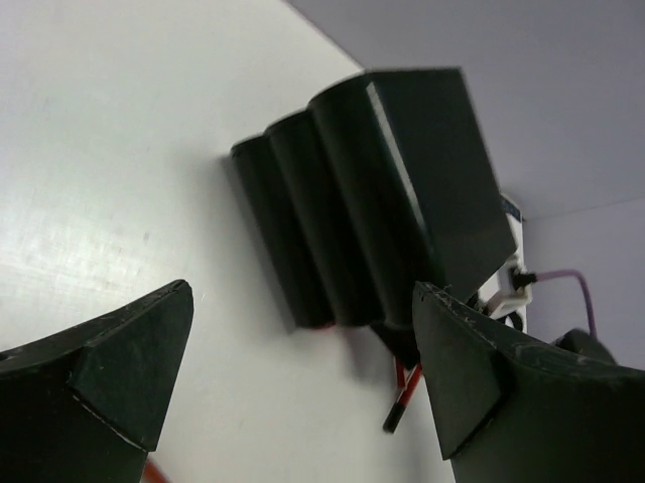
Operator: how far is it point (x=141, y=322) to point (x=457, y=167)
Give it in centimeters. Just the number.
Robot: 29.8
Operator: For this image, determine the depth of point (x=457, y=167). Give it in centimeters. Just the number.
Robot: 33.7
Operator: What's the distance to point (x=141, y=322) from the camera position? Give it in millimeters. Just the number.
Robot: 107
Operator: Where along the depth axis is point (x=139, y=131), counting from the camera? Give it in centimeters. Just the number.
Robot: 34.8
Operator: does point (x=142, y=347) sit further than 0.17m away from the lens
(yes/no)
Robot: no
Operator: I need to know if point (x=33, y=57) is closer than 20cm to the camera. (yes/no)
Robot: no
